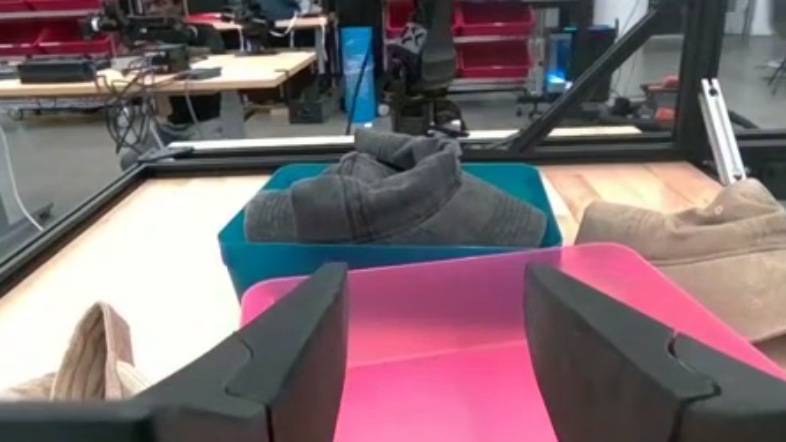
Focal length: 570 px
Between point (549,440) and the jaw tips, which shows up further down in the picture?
Point (549,440).
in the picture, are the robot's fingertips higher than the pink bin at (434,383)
Yes.
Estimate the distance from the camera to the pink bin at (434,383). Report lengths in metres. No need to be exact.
About 0.37 metres.
